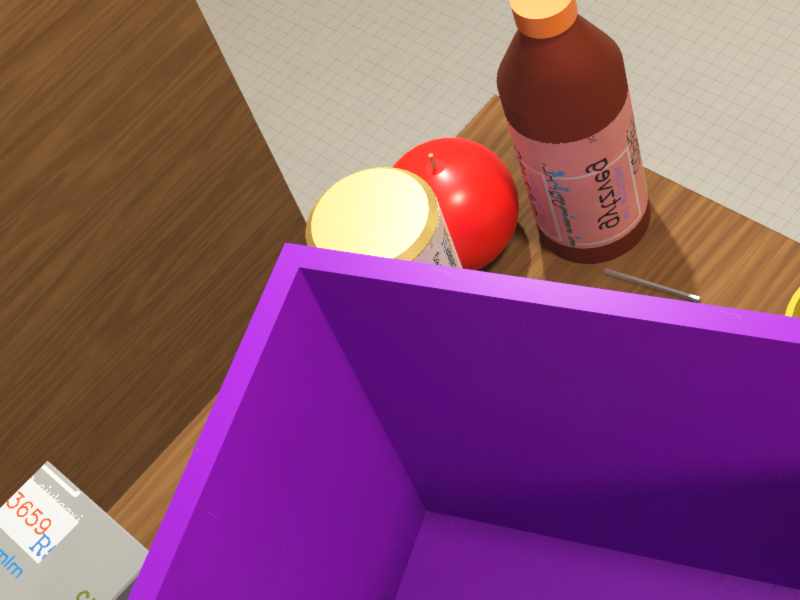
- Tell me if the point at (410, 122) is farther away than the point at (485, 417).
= yep
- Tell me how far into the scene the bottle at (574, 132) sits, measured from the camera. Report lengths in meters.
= 0.729
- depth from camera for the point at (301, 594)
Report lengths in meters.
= 0.631
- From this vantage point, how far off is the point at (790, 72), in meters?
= 1.911
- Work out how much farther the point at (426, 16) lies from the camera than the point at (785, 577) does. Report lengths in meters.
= 1.445
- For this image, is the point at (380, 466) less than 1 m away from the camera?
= yep
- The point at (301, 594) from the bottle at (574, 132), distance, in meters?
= 0.260
